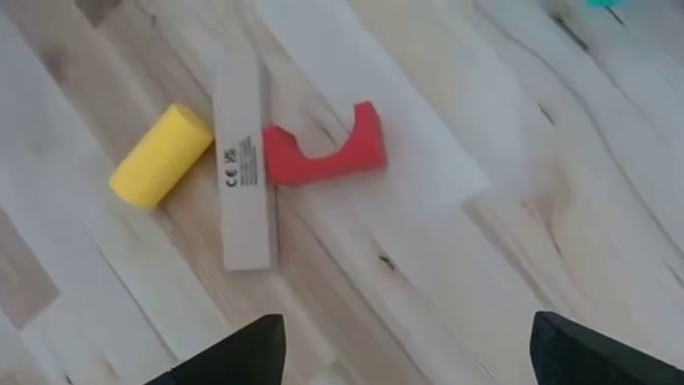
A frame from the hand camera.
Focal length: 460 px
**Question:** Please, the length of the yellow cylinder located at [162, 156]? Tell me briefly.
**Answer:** 67 mm or so.

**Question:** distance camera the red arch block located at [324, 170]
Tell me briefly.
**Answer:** The depth is 245 mm.

